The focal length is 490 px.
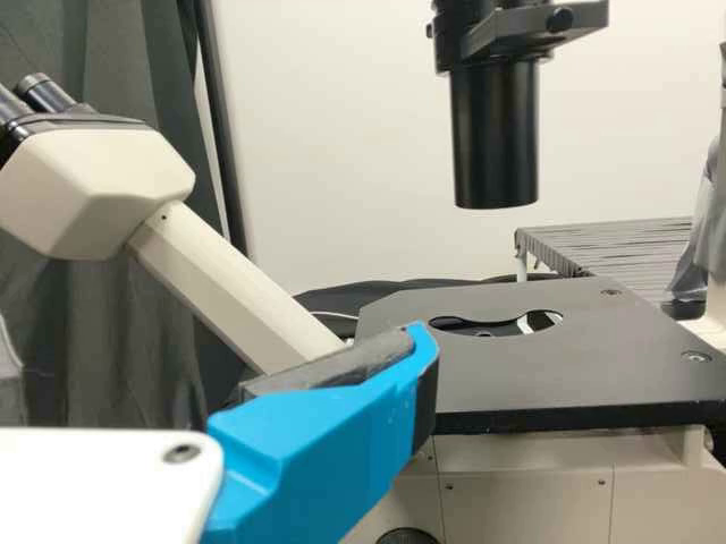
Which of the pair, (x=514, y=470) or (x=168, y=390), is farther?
(x=168, y=390)

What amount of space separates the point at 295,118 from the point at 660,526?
1.153 m

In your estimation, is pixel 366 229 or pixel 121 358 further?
pixel 366 229

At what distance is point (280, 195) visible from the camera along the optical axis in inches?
51.01

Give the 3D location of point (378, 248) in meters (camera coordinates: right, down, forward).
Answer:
(0.040, -0.063, 1.302)

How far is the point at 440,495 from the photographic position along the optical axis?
275 millimetres

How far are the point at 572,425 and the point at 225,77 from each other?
123.7 cm

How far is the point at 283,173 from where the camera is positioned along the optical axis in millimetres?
1280

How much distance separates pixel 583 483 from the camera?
0.265 m

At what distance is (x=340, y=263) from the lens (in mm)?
1326

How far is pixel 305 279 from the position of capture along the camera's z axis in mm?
1352

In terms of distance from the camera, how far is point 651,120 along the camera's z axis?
1.145 m

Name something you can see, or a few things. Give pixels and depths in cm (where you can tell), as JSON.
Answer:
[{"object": "black stage", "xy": [591, 363], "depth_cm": 25.4}, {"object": "eyepiece tube", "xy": [216, 283]}]

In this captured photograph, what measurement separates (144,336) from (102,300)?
0.126 metres

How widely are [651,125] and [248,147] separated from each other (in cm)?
96.1

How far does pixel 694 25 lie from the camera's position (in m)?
1.093

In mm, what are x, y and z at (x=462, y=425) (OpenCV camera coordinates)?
(44, 69, 222)
